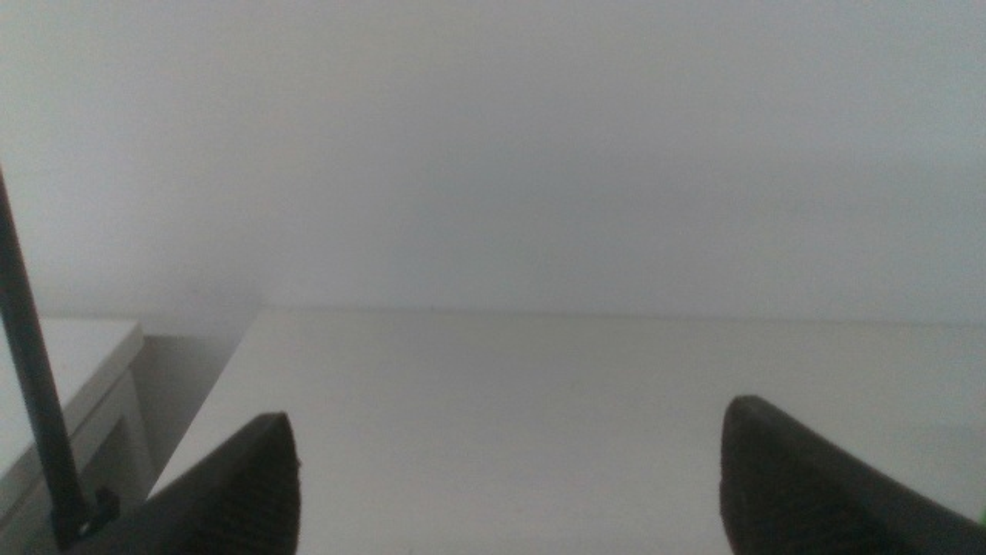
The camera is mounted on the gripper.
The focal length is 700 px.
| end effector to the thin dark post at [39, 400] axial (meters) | 0.27 |
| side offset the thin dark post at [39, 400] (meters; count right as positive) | -0.28 |
